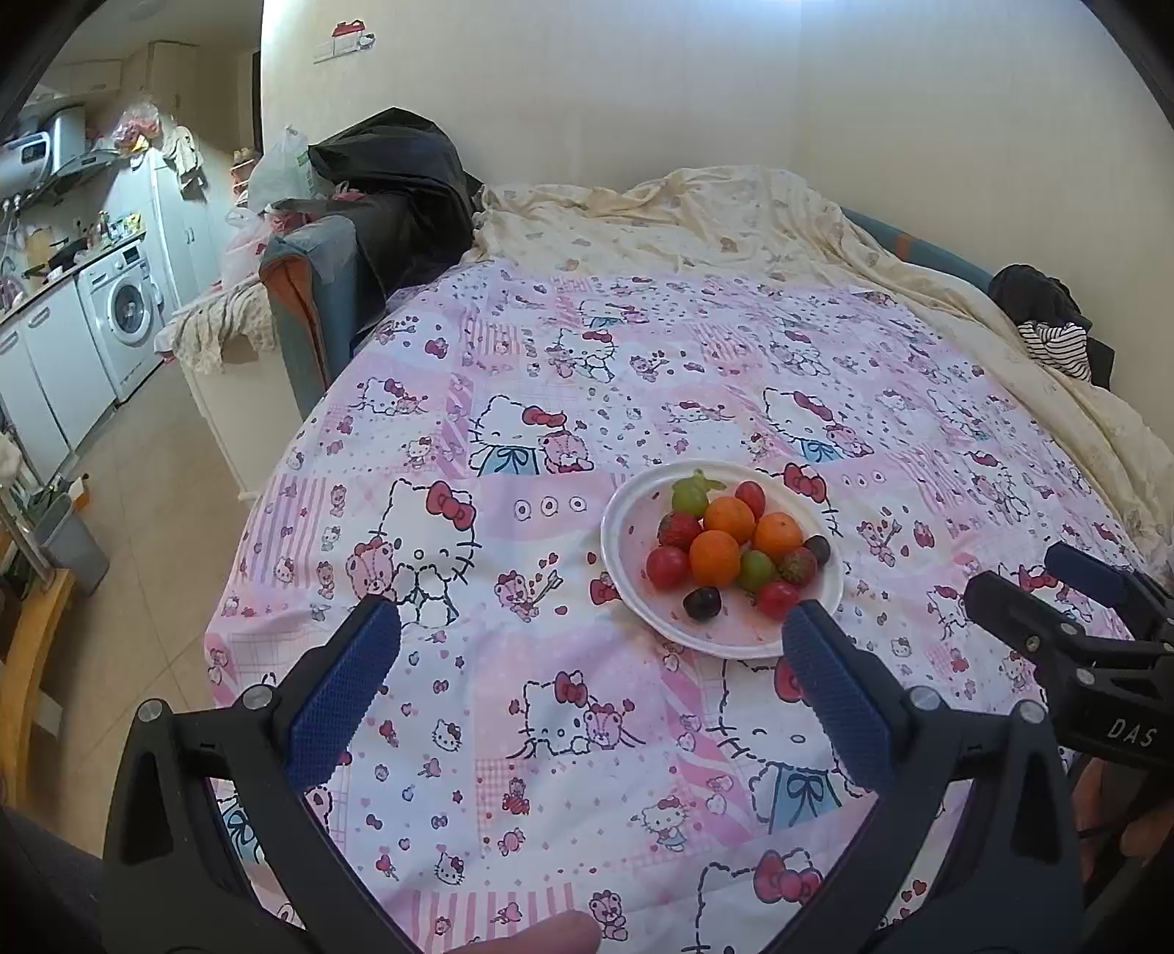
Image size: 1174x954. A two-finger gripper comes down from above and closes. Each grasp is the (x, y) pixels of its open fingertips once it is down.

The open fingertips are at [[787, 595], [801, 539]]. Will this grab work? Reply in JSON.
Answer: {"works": false, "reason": "blocked"}

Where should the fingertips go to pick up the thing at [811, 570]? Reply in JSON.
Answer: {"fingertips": [[781, 595], [813, 542]]}

